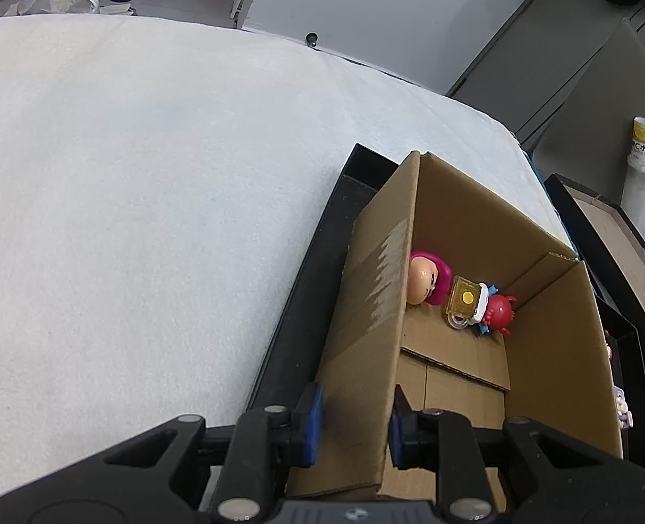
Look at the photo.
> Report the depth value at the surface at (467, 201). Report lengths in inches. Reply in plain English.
In camera coordinates, the surface at (467, 201) has a depth of 9.5 in.
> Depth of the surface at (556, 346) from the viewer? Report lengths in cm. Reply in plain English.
In camera coordinates, the surface at (556, 346) has a depth of 23.4 cm.
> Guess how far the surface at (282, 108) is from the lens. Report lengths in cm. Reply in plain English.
Along the camera's viewing axis, the surface at (282, 108) is 37.7 cm out.
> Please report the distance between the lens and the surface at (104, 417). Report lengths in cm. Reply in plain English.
In this image, the depth of the surface at (104, 417) is roughly 16.7 cm.
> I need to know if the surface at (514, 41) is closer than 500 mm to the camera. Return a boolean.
false
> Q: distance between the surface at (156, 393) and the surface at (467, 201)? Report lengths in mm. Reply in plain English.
Straight-line distance, the surface at (156, 393) to the surface at (467, 201): 217 mm.
